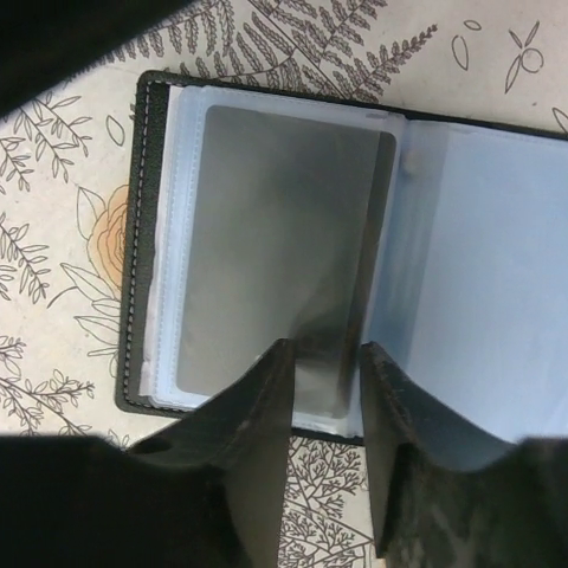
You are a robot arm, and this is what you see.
1. How far do I shift left or right to line up with the card holder at 499,219? Measure in mm.
right: 51 millimeters
2. Forward distance along the approach axis, fingertips to the card holder at 499,219? Measure in mm.
~32 millimeters
